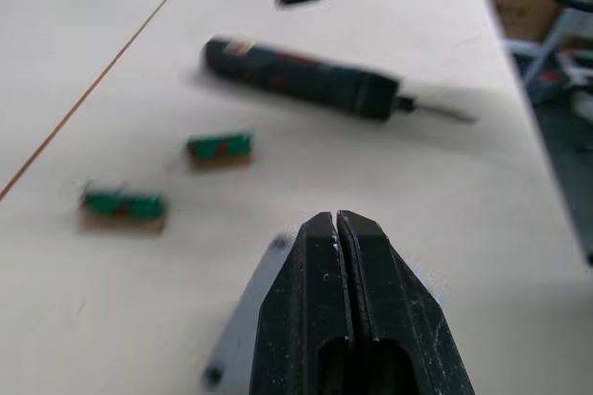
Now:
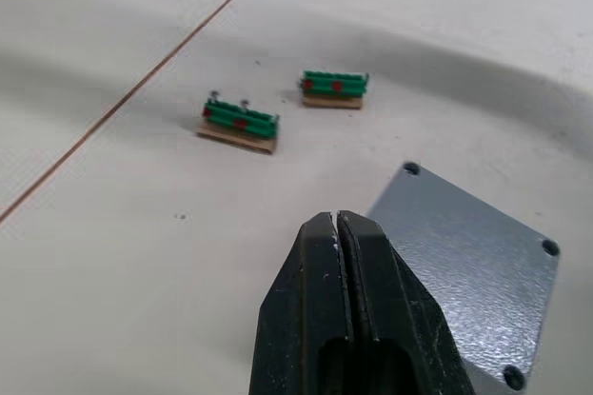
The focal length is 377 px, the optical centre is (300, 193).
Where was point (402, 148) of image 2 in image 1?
[292, 202]
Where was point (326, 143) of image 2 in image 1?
[215, 211]
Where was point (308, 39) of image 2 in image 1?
[194, 100]
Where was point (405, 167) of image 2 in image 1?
[274, 243]
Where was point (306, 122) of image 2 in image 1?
[194, 192]
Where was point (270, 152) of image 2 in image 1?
[158, 233]
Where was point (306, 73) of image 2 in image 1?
[187, 143]
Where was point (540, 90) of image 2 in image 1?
[421, 116]
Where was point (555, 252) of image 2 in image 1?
hidden
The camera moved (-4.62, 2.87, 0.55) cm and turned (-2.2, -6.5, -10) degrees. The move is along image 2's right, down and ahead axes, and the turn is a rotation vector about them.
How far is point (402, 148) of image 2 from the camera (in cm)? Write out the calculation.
Match in image 1: (292, 202)
Lens distortion: small
Corrected for the turn = (292, 202) rotated by (2.2, 6.5, 10) degrees = (334, 190)
Disparity in x = 334 - 402 = -68 px
Pixels from centre = 334 - 300 = 34 px
Depth = (focal length * move right - pixels from centre * move ahead) / disparity = (377 * (-4.62) - 34 * 0.55) / (-68) = (-1741.74 - 18.7) / (-68) = -1760.44 / (-68) = 25.9 cm
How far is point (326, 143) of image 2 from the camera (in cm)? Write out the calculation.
Match in image 1: (215, 211)
Lens distortion: small
Corrected for the turn = (215, 211) rotated by (2.2, 6.5, 10) degrees = (258, 185)
Disparity in x = 258 - 326 = -68 px
Pixels from centre = 258 - 300 = -42 px
Depth = (focal length * move right - pixels from centre * move ahead) / disparity = (377 * (-4.62) - (-42) * 0.55) / (-68) = (-1741.74 - (-23.1)) / (-68) = -1718.64 / (-68) = 25.3 cm
